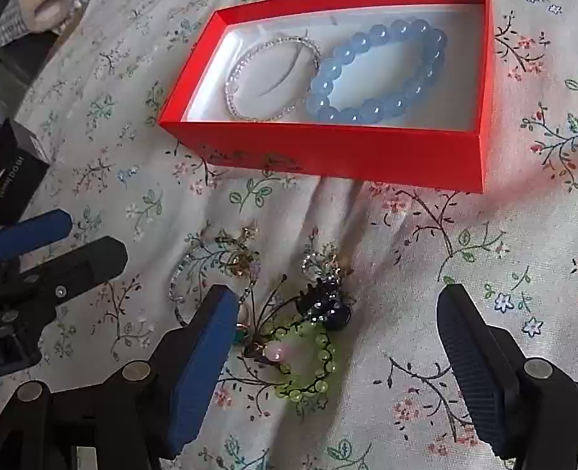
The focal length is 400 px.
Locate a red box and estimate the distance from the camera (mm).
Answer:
[339, 150], 182 mm

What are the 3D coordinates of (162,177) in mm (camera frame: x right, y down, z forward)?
(-92, -39, 273)

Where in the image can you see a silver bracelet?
[271, 77]

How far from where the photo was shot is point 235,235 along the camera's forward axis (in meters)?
0.237

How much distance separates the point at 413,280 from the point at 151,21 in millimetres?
383

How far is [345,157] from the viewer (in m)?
0.187

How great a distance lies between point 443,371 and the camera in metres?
0.157

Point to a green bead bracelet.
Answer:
(306, 367)

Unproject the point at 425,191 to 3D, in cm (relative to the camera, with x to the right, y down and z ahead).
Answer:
(6.9, -2.1, 19.1)

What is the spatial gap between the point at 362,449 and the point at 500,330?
0.332 ft

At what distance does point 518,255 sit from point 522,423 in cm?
11.5

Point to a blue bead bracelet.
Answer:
(377, 73)

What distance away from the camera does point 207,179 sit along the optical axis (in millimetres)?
263

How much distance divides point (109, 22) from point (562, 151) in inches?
21.32

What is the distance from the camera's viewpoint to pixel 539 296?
0.149m

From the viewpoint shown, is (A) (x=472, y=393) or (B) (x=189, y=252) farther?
(B) (x=189, y=252)

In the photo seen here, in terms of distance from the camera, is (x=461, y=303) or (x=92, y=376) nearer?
(x=461, y=303)

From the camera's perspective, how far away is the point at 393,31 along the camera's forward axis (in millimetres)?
181

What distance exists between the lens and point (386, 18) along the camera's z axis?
0.605 ft

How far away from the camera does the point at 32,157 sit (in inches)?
14.27

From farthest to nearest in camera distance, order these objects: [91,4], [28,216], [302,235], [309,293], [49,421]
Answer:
[91,4] > [28,216] > [302,235] > [309,293] > [49,421]
